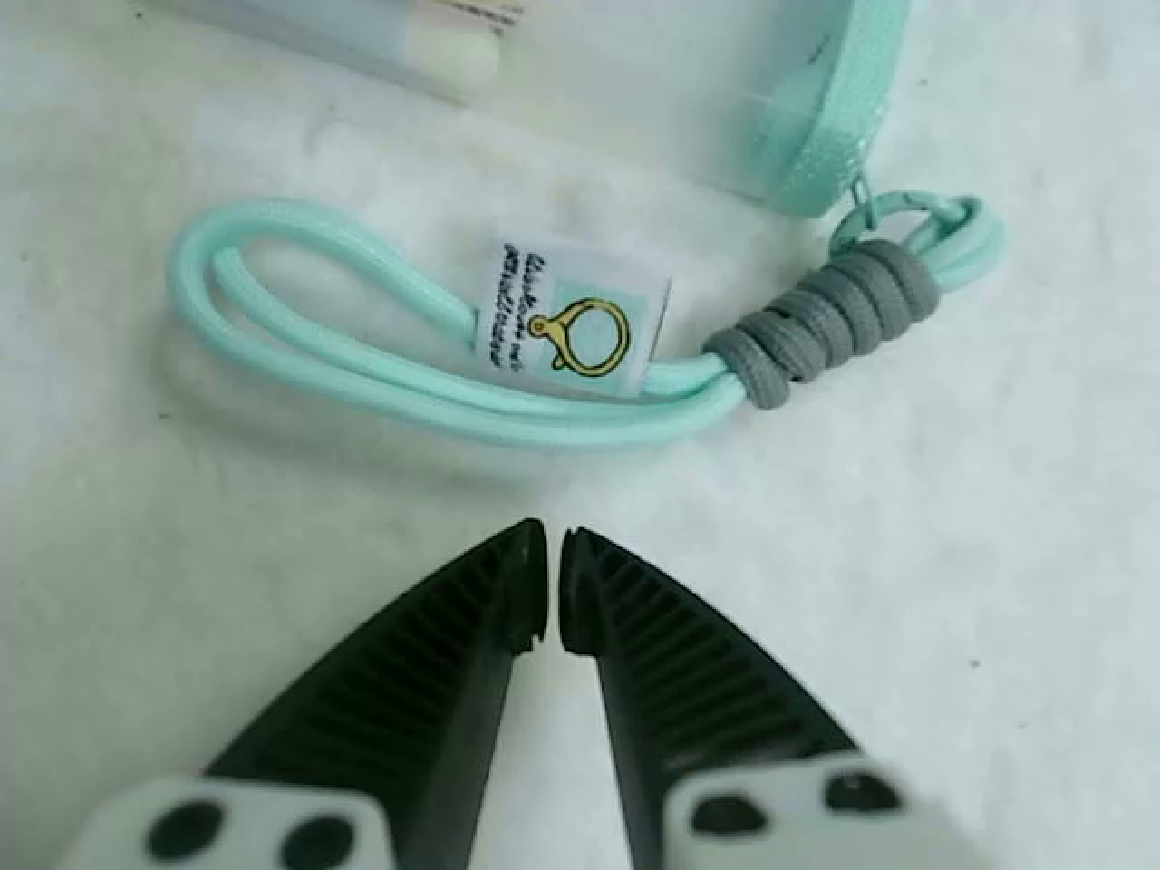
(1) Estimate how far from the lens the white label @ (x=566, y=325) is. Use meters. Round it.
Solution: 0.14 meters from the camera.
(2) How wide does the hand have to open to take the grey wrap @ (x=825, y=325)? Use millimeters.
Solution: Around 17 millimeters, I'd say.
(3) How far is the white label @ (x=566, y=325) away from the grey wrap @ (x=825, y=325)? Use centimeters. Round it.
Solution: Somewhere around 5 centimeters.
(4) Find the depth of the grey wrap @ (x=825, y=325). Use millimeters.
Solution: I'd say 142 millimeters.
